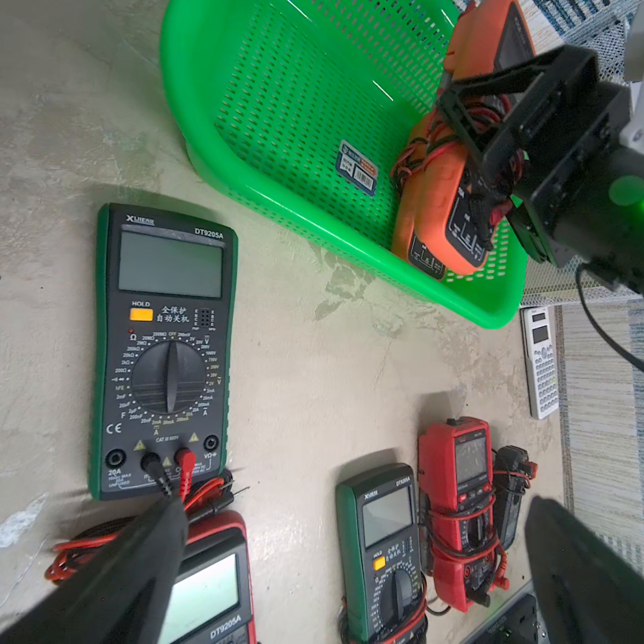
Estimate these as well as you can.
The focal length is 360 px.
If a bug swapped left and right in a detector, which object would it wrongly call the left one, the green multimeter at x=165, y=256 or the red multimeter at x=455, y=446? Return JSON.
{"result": "the red multimeter"}
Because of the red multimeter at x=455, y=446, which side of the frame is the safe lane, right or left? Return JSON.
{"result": "left"}
